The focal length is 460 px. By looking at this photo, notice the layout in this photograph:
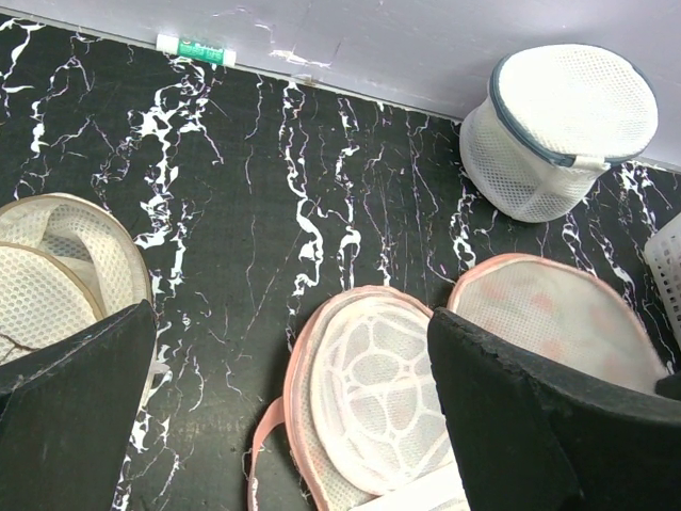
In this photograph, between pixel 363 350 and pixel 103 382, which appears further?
pixel 363 350

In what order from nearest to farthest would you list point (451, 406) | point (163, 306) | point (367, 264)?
point (451, 406), point (163, 306), point (367, 264)

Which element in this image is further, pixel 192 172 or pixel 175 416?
pixel 192 172

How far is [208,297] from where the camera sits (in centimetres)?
36.5

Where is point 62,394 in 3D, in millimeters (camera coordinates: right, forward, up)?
(-56, 87, -28)

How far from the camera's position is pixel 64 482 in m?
0.088

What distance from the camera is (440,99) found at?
559 mm

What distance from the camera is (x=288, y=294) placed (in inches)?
15.46

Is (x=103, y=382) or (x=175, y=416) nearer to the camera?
(x=103, y=382)

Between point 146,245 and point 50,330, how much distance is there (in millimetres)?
99

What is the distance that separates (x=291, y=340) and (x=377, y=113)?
0.283 metres

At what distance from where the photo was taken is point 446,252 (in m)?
0.480

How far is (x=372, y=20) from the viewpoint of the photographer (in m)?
0.471

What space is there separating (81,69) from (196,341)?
0.901ft

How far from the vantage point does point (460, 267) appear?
0.480 meters

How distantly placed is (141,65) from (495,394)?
1.478 feet

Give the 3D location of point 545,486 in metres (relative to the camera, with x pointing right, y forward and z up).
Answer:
(0.035, 0.082, -0.040)

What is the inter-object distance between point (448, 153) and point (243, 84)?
9.47 inches

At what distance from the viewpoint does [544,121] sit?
44.4 cm

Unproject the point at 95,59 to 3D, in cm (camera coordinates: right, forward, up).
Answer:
(-23.0, 41.1, 18.5)

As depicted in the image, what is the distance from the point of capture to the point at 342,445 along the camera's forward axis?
0.342 metres

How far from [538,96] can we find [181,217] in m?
0.355

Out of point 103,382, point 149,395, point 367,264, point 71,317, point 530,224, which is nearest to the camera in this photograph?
point 103,382
